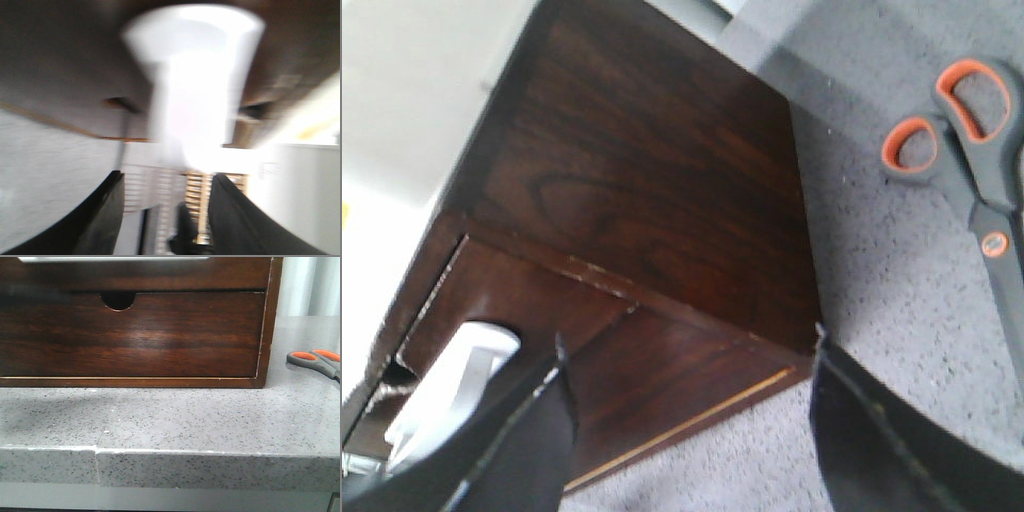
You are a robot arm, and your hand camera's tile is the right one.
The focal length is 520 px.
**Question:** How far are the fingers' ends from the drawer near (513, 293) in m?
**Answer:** ~0.130 m

